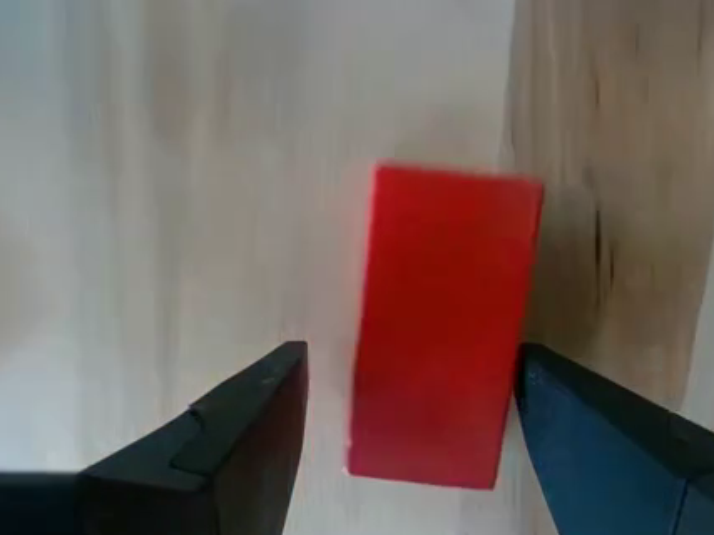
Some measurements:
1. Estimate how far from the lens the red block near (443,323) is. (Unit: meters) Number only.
0.094
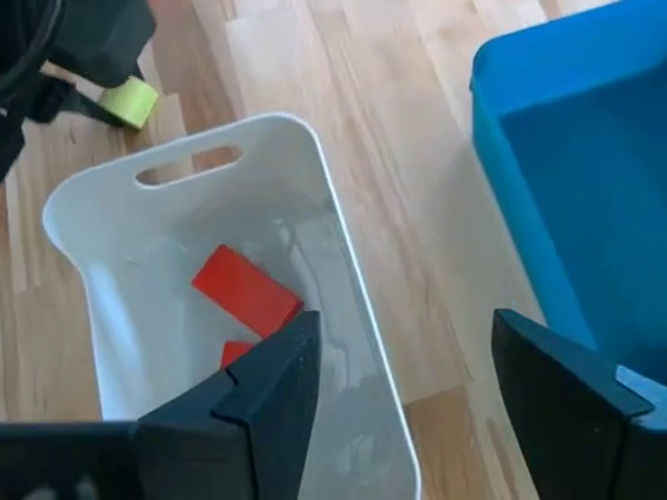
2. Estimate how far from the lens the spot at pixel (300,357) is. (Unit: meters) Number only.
0.085
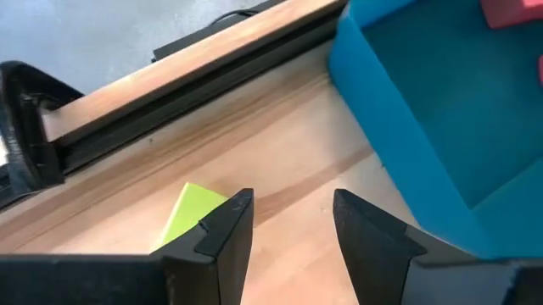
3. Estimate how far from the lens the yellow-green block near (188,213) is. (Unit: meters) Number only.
0.177
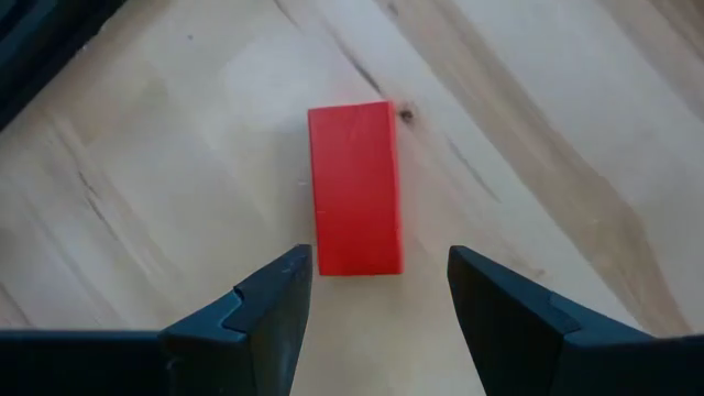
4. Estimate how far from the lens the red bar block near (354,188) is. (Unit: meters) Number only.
0.125
